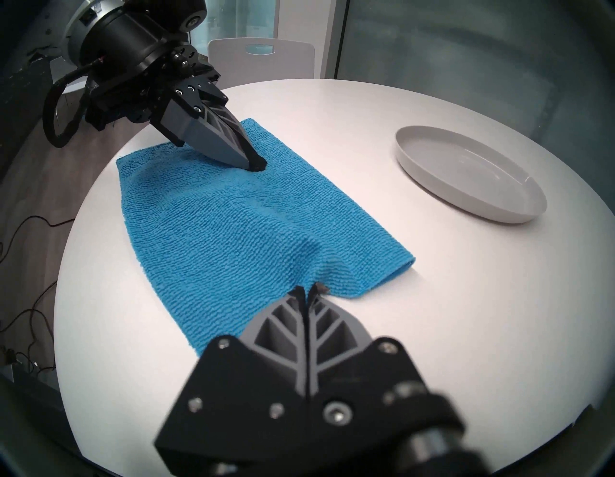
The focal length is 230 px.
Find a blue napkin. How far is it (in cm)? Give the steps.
Location: (225, 239)
Edges: (140, 263), (339, 190)
Size in pixels = √((339 - 140)² + (263 - 190)²) = 212 px
True size ≈ 14.0 cm
Depth = focal length · true size / size in pixels = 230 · 14.0 / 212 = 15.2 cm
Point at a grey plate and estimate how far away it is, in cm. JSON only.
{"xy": [466, 172], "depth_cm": 25.8}
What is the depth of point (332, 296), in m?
0.125
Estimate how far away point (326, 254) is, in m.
0.130
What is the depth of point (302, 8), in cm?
100.2
